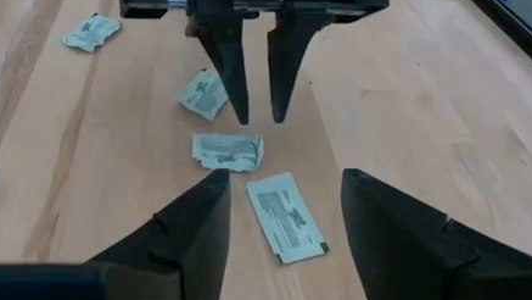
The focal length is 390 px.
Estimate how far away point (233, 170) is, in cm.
27.3
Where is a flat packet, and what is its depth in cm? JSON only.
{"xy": [284, 215], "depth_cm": 25.3}
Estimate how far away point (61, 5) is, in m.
0.382
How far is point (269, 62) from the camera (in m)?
0.287
